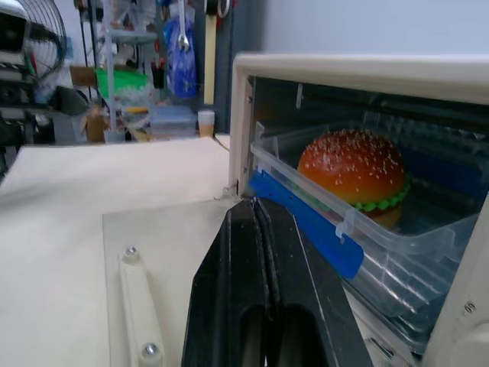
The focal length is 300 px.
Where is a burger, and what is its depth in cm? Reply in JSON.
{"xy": [352, 164], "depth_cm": 25.4}
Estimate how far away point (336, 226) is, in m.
0.240
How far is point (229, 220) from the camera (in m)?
0.077
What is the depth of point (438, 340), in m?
0.158
